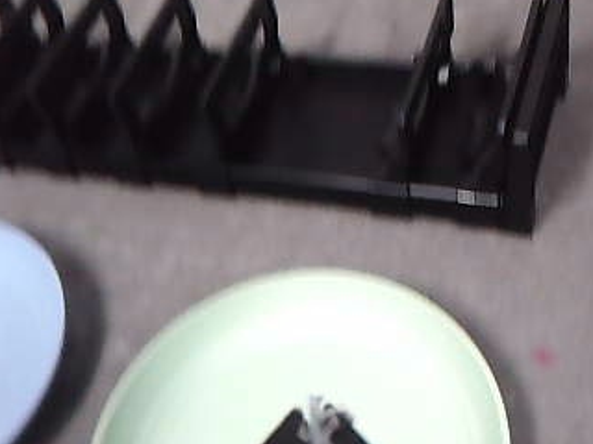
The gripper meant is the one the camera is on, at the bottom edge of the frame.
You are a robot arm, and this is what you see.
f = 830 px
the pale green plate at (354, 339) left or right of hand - Right
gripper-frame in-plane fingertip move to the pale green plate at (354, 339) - Right 1.8 cm / down 12.2 cm
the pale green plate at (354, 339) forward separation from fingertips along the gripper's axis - 28.0 cm
